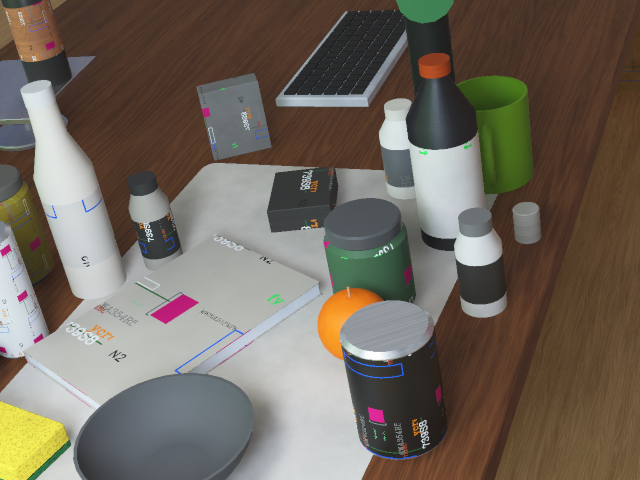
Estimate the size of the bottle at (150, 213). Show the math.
True size ≈ 10.3 cm
Endpoints: (139, 172), (165, 264)
Size in the image = √((165 − 139)² + (264 − 172)²) = 96 px
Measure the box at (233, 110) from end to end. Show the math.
True size ≈ 9.5 cm
Endpoints: (226, 79), (243, 153)
Size in the image = √((243 − 226)² + (153 − 79)²) = 76 px
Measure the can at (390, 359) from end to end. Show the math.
True size ≈ 12.7 cm
Endpoints: (382, 301), (405, 459)
Size in the image = √((405 − 382)² + (459 − 301)²) = 160 px
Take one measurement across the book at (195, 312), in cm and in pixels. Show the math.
True size ≈ 24.8 cm
Endpoints: (68, 390), (278, 263)
Size in the image = √((278 − 68)² + (390 − 263)²) = 245 px
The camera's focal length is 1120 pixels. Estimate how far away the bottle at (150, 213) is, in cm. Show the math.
Depth = focal length × true size / size in the image = 1120 × 10.3 / 96 = 120.2 cm
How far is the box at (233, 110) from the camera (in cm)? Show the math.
Depth = focal length × true size / size in the image = 1120 × 9.5 / 76 = 140.0 cm
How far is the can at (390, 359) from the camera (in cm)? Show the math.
Depth = focal length × true size / size in the image = 1120 × 12.7 / 160 = 88.9 cm
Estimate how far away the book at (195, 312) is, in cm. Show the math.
Depth = focal length × true size / size in the image = 1120 × 24.8 / 245 = 113.4 cm
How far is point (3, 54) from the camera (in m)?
1.864
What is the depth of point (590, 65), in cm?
146.0
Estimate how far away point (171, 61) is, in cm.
171.4
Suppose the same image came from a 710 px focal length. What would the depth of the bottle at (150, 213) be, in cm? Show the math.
Depth = focal length × true size / size in the image = 710 × 10.3 / 96 = 76.2 cm
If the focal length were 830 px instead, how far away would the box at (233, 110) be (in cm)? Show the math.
Depth = focal length × true size / size in the image = 830 × 9.5 / 76 = 103.8 cm
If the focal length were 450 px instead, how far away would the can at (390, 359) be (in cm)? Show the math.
Depth = focal length × true size / size in the image = 450 × 12.7 / 160 = 35.7 cm
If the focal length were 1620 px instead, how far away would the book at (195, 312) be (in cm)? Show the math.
Depth = focal length × true size / size in the image = 1620 × 24.8 / 245 = 164.0 cm
